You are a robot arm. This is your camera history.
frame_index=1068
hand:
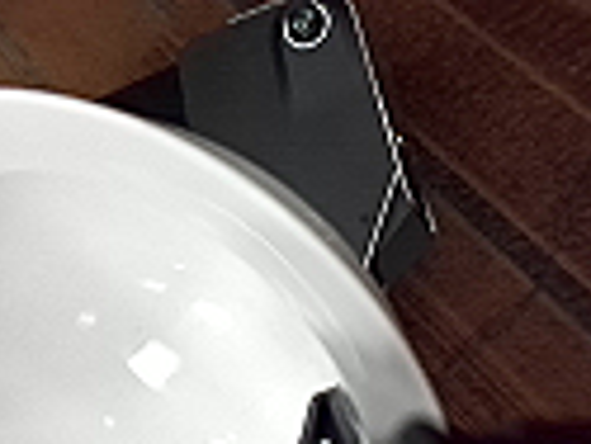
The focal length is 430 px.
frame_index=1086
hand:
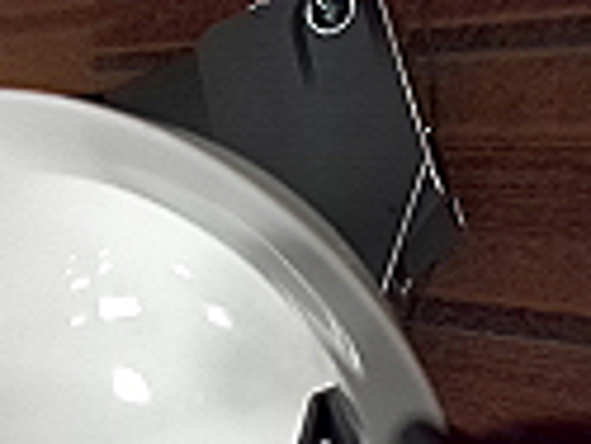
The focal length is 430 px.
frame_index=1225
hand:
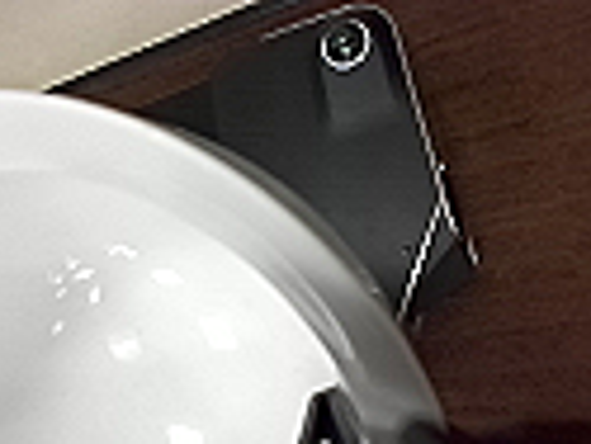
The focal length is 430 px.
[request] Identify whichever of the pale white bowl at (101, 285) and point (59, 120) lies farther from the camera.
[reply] The pale white bowl at (101, 285).
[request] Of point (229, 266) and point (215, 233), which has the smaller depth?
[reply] Point (215, 233).
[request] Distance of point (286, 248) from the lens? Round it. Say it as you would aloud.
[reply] Four inches.
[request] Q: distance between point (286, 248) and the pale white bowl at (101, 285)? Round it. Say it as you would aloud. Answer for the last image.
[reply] Four inches.
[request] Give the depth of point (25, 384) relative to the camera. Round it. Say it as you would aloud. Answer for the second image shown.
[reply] Six inches.
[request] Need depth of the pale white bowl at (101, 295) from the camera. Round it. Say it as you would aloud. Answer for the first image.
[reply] Six inches.
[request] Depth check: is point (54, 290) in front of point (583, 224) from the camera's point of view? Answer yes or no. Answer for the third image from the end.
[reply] Yes.
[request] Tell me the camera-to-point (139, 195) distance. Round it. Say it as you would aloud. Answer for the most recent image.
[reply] Five inches.
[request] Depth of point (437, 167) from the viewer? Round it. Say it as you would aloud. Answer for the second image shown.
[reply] Seventeen inches.
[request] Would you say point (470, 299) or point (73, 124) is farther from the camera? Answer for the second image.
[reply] Point (470, 299).
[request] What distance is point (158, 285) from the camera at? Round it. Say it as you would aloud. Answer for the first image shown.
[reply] Six inches.
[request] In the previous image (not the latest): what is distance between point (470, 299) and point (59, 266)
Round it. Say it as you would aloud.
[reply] Twenty-five inches.
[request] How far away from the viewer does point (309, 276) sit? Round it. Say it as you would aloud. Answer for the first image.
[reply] Five inches.
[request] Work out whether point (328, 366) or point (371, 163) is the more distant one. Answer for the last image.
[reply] Point (371, 163).
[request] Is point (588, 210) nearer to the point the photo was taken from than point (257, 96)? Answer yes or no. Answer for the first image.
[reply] No.
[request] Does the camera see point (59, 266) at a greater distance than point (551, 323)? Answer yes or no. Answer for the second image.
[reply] No.
